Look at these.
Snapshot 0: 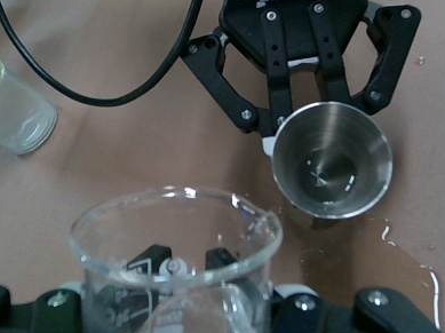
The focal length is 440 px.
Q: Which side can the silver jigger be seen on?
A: Right.
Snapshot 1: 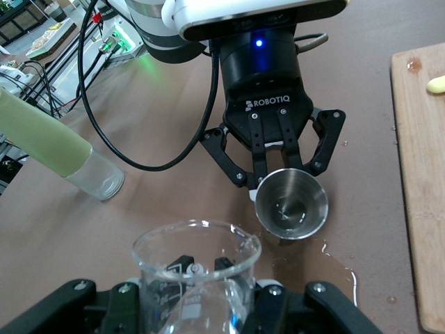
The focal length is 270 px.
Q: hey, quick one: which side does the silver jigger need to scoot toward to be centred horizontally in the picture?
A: Left.
